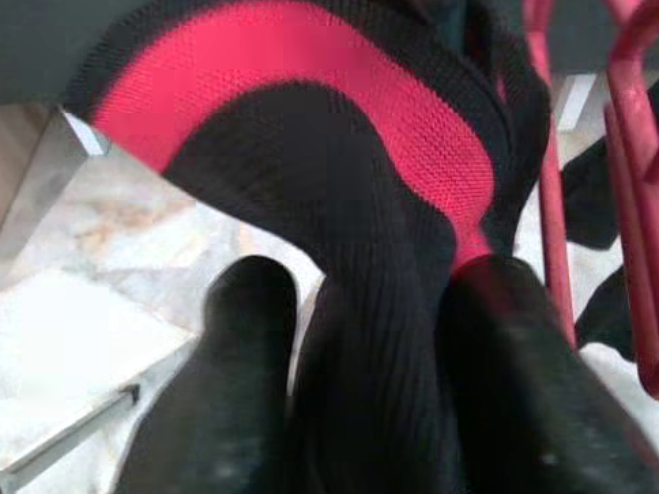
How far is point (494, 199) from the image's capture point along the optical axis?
9.3 cm

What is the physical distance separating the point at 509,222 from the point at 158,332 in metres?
0.828

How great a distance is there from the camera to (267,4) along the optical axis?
0.253ft

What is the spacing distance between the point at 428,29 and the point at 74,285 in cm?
95.6

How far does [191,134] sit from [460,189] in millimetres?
42

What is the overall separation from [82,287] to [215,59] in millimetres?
937

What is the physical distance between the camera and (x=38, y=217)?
1018mm

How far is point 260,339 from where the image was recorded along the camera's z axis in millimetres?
74

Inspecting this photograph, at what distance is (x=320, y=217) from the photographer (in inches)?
2.76

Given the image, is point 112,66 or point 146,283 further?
point 146,283

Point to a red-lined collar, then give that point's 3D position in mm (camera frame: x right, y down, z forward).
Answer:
[301,61], at (-4, -26, 78)

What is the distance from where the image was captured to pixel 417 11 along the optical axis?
8.3 cm

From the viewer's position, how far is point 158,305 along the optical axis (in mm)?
891

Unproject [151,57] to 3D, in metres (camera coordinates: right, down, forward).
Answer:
(-0.024, -0.026, 0.075)

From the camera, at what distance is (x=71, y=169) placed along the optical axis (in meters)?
1.093

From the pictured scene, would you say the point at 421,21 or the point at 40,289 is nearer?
the point at 421,21

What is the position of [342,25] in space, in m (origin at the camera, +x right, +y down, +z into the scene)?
(0.002, -0.032, 0.080)
